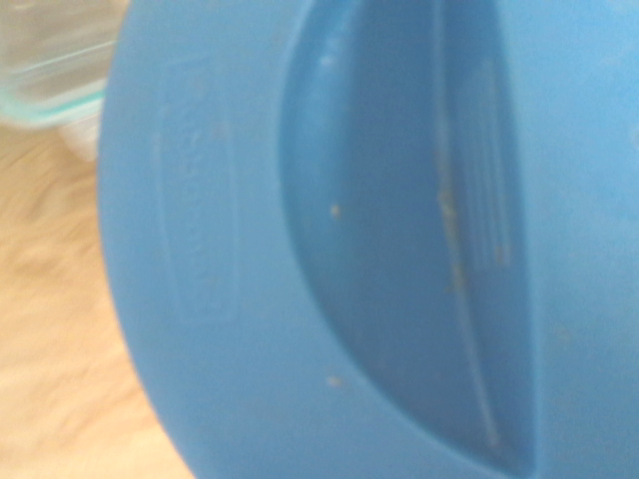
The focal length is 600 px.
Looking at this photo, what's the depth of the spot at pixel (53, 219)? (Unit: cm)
I'd estimate 40.2 cm.
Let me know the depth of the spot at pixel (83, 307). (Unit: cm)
About 39.6 cm from the camera.
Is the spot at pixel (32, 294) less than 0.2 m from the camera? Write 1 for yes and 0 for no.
0
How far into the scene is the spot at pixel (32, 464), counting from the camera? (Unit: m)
That's 0.390 m.
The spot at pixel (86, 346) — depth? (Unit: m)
Somewhere near 0.395 m.
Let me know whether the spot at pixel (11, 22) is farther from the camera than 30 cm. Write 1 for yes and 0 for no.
1
